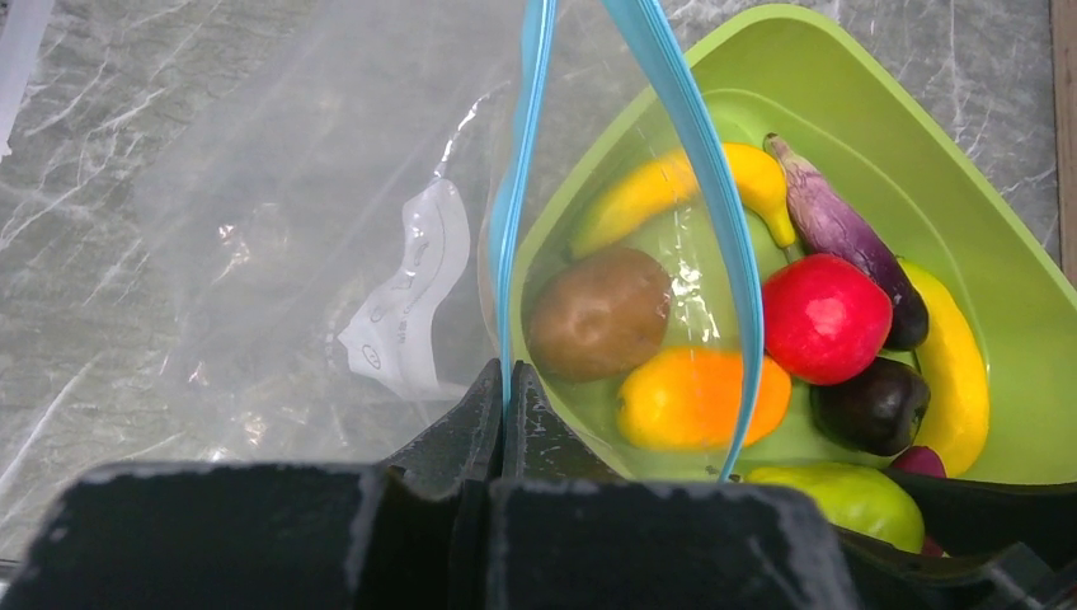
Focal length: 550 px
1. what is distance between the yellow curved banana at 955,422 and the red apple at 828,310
15.4 centimetres.
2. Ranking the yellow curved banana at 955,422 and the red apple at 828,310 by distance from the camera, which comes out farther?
The yellow curved banana.
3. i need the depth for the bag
31.7 centimetres.
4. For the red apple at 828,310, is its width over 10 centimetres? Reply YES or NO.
NO.
